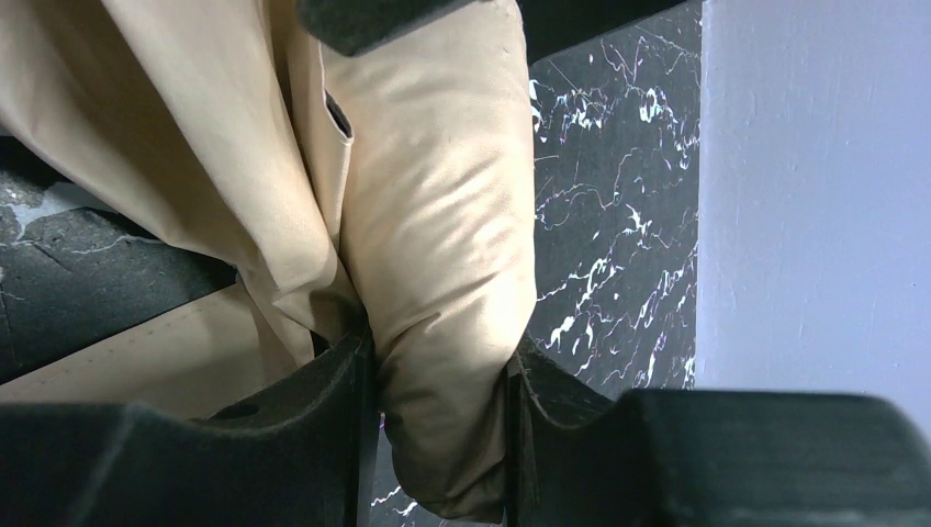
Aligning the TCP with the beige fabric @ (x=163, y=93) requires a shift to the left.
